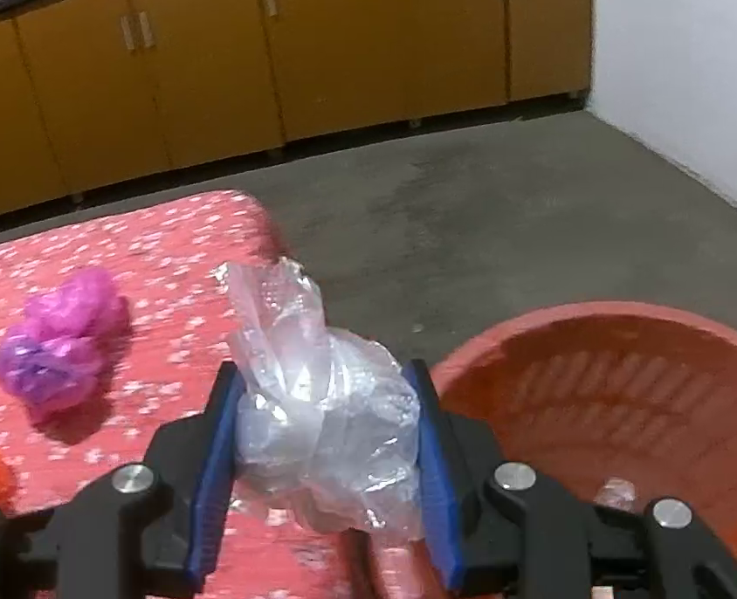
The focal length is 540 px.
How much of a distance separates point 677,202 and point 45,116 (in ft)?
6.21

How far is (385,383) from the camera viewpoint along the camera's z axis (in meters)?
0.10

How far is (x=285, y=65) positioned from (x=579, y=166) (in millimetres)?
944

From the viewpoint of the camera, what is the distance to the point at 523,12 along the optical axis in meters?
1.54

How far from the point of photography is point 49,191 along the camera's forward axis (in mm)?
1522

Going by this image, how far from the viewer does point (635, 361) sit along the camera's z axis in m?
0.34

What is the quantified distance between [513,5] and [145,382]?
1.70m

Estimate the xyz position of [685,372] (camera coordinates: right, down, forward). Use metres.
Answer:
(0.218, 0.054, 0.320)

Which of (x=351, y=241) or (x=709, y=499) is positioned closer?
(x=709, y=499)

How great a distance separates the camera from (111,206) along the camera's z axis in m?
1.58

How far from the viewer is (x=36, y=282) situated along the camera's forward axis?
0.41 m

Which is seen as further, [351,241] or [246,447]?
[351,241]

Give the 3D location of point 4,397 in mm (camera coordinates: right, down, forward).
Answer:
(-247, 74, 304)

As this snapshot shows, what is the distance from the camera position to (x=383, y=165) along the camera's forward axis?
5.294ft

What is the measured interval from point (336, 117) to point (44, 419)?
1.51 metres

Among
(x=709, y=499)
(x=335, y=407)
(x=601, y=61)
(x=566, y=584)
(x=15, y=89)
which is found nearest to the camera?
(x=566, y=584)

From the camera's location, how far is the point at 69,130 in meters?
1.42

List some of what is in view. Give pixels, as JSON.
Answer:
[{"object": "clear bag", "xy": [318, 420]}]
